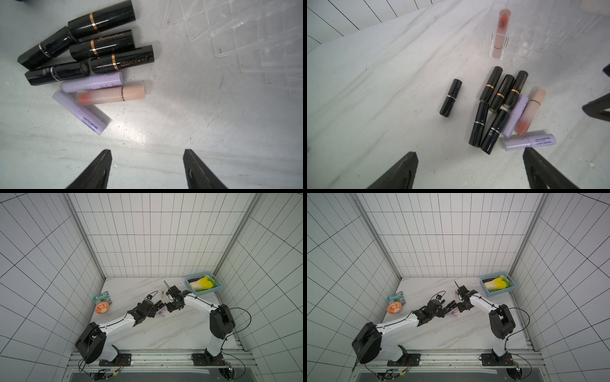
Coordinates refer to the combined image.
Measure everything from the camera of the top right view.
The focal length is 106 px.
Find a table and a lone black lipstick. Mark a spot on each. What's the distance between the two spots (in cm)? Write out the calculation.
Table: pixel (389, 81), depth ≈ 25.5 cm
Lone black lipstick: pixel (450, 98), depth ≈ 21.0 cm
Difference in the image plane ≈ 15.8 cm
Depth difference = 25.5 − 21.0 = 4.5 cm
Straight-line distance = √(difference in the image plane² + depth difference²) = √(15.8² + 4.5²) = 16.4 cm
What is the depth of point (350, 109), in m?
0.239
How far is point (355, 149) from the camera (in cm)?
20.8
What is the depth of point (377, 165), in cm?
19.4
